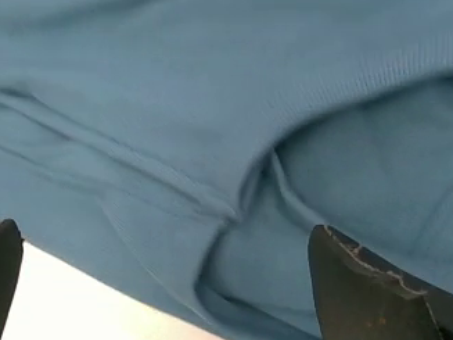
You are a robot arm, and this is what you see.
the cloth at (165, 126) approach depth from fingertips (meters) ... 0.11
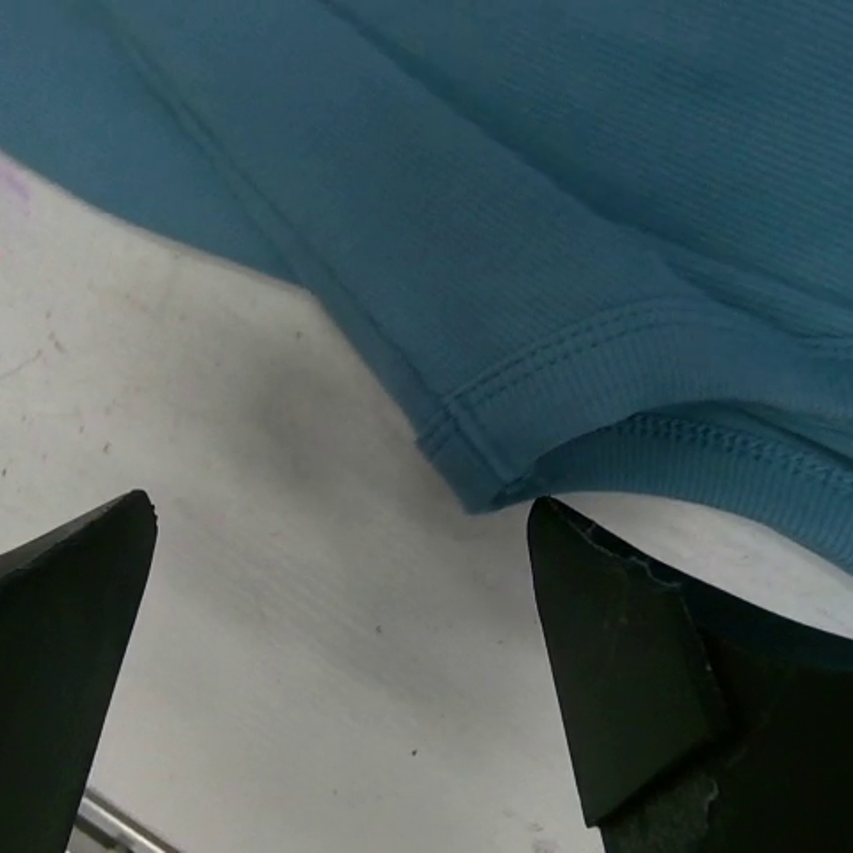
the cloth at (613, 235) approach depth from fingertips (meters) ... 0.04
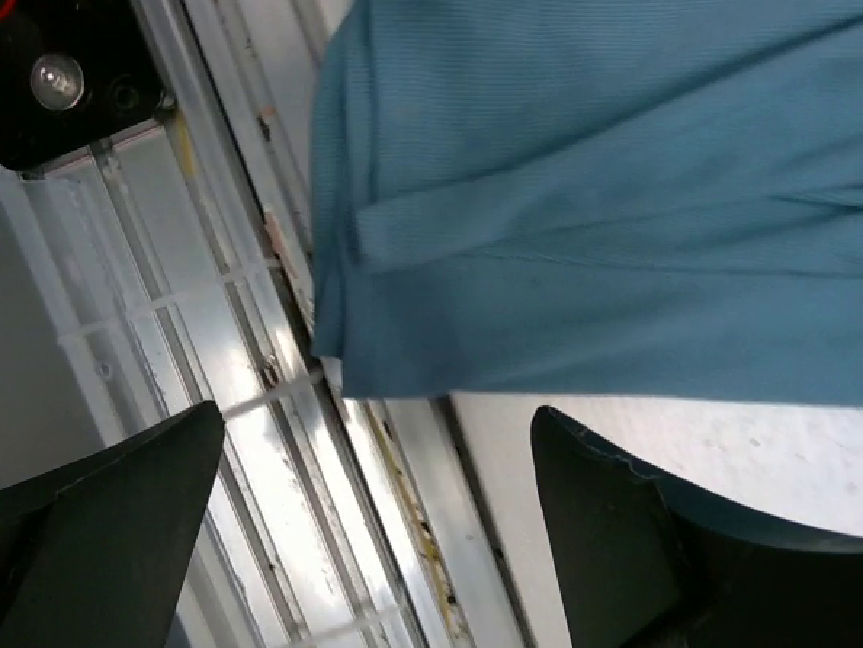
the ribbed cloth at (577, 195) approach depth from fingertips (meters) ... 0.08
